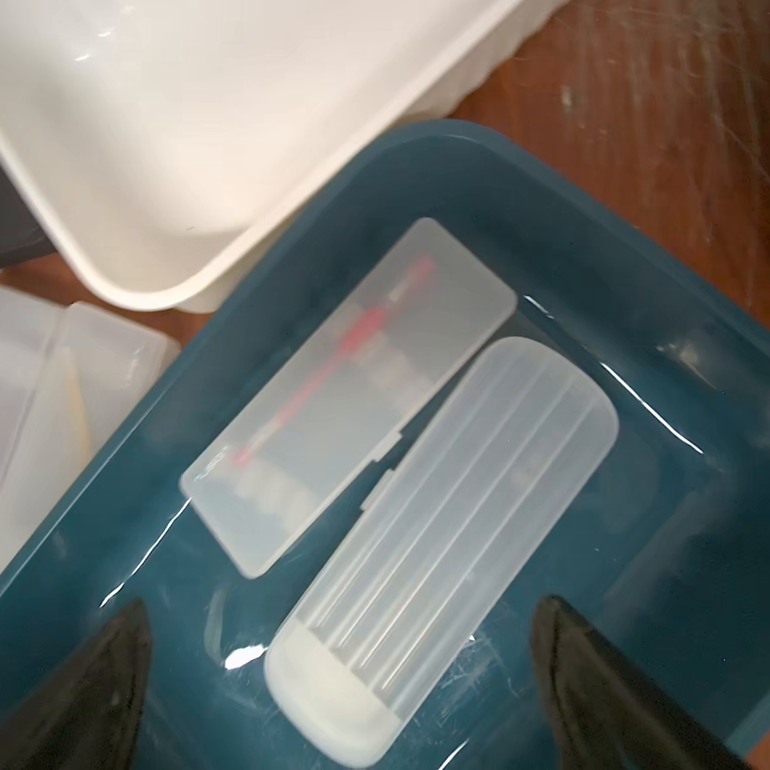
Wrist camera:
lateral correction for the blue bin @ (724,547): right: 17.7 cm
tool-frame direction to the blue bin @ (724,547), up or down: down
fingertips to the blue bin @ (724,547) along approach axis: 8.7 cm
